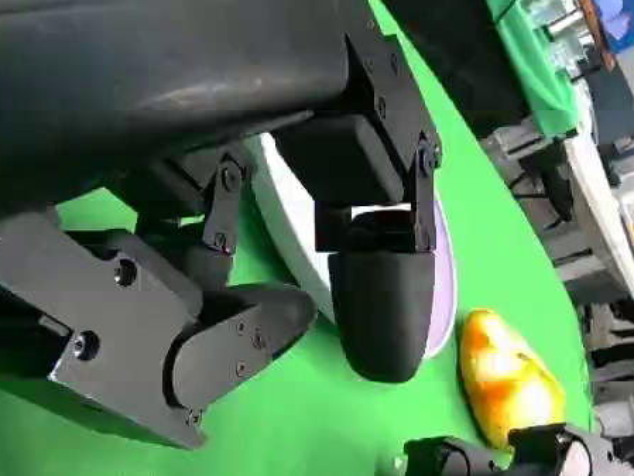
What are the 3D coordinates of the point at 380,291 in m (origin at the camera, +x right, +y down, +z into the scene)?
(0.015, 0.013, 0.130)

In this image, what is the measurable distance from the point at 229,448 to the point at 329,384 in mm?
71

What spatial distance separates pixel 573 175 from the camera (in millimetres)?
1151

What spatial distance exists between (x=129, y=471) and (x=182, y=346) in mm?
88

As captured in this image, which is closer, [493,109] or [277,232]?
[277,232]

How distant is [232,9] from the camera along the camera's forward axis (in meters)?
0.072

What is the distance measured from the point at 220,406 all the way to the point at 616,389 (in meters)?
2.857

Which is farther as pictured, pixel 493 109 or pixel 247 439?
pixel 493 109

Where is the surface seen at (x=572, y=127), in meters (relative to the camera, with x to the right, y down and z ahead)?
(0.472, -0.205, 0.996)

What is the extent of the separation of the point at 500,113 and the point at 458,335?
0.719 metres

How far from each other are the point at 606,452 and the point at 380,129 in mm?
175

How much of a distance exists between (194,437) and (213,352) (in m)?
0.015

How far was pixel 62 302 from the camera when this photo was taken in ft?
0.256

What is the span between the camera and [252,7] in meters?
0.075

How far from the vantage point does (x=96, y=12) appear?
59mm

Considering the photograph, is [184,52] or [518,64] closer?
[184,52]

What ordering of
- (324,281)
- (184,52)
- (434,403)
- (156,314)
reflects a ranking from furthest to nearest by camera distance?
(434,403)
(324,281)
(156,314)
(184,52)

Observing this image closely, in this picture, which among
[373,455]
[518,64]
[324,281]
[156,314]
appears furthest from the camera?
[518,64]

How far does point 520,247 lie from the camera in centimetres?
65.5

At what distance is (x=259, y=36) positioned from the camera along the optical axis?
7.5 centimetres

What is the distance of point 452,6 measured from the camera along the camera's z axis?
0.890 m

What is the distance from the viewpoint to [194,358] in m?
0.098

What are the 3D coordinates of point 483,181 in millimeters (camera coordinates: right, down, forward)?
(191, -65, 629)
